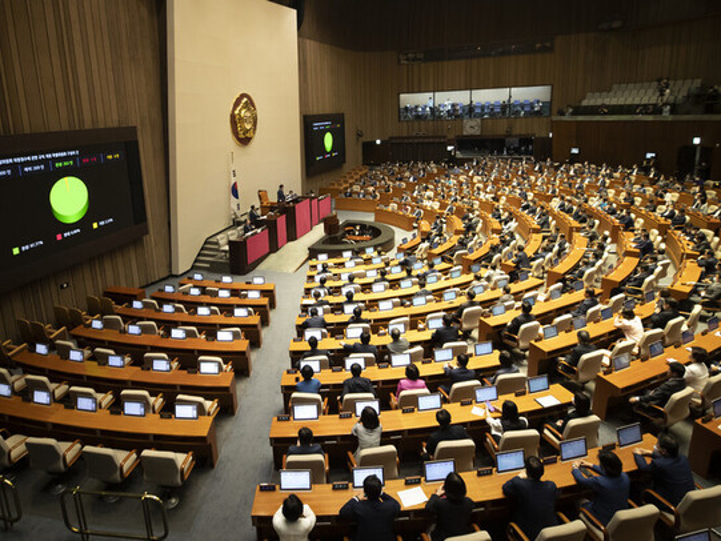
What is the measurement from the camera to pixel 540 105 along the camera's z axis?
33110 millimetres

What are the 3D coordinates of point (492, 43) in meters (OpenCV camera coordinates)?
(8.46, -14.56, 33.53)

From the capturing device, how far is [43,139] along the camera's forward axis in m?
10.9

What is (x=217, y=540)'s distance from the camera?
5624mm

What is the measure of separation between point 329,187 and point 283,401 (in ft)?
68.9

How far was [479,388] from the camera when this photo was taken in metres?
6.79

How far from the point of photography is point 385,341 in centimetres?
894

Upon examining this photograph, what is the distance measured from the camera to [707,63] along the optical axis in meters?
26.4

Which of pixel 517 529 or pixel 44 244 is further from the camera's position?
pixel 44 244

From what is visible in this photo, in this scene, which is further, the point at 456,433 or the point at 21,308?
the point at 21,308

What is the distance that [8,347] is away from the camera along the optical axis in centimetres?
1017

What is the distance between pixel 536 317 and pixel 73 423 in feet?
25.5

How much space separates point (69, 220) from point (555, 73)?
97.4 feet

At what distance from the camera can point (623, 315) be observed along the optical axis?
8.48 m

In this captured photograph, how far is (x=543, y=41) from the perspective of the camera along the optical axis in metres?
32.3

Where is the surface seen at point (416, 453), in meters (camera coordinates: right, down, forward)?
(0.73, 2.38, 6.79)

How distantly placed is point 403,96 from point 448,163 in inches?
231

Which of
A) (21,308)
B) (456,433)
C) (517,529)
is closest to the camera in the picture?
(517,529)

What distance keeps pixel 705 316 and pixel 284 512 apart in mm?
9816

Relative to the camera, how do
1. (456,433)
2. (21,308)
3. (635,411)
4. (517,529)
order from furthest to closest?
(21,308), (635,411), (456,433), (517,529)

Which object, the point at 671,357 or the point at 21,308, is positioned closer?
the point at 671,357

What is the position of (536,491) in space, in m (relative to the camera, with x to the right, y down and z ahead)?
(1.63, 2.04, 4.84)

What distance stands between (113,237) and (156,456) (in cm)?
888
